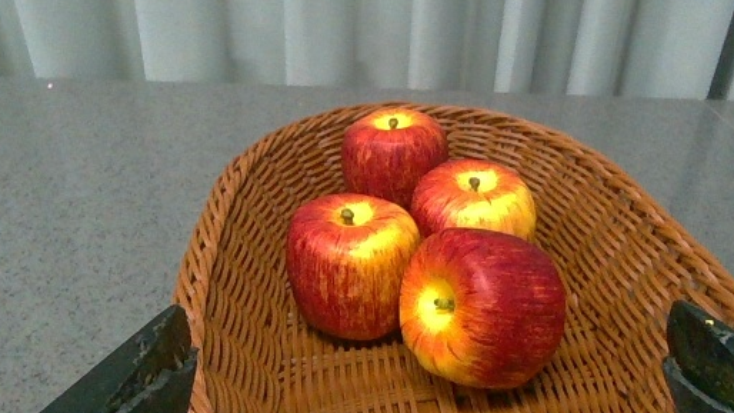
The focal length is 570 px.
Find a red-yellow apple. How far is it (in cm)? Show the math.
Pixel: (483, 303)
Opposite edges: (400, 298), (564, 318)
Apparent size = sqrt((564 - 400)^2 + (318 - 298)^2) = 165 px
True size ≈ 7.0 cm
Depth = focal length * true size / apparent size = 570 * 7.0 / 165 = 24.2 cm
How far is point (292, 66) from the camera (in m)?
0.644
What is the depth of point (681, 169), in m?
0.488
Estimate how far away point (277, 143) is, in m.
0.370
